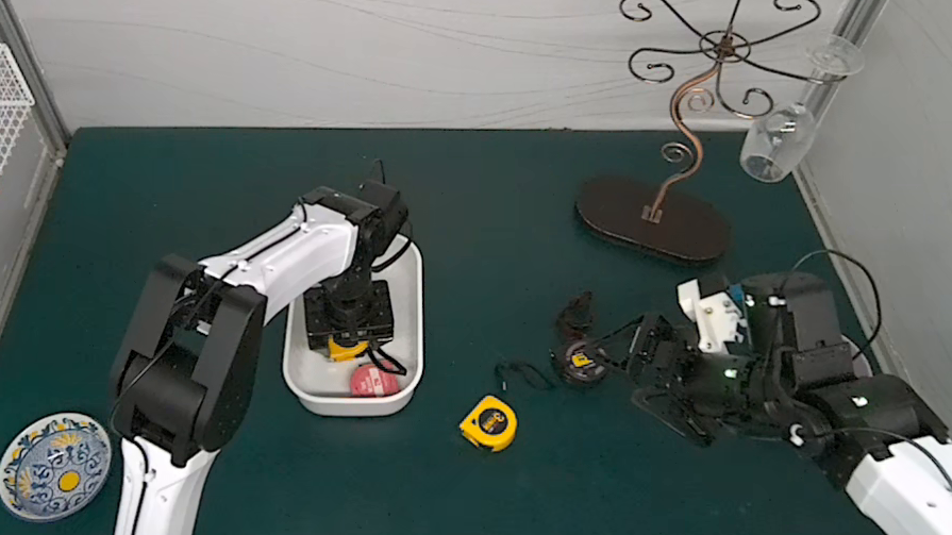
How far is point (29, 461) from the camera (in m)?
0.865
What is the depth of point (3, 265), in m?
1.105
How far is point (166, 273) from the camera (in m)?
0.586
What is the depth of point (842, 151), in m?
1.155
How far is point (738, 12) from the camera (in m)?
0.919
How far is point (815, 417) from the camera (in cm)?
55.9
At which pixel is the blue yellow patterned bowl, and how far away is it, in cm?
(61, 461), 88.4 cm
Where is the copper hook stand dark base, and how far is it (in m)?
(670, 214), 1.110 m
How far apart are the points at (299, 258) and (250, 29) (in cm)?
55.0
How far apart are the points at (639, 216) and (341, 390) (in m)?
0.491
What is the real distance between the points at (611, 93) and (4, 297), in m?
0.939
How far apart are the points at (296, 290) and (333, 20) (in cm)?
55.3
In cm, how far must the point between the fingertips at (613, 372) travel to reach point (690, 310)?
10.0
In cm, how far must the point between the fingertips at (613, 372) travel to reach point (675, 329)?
10.6
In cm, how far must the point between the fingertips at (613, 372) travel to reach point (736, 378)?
14.7
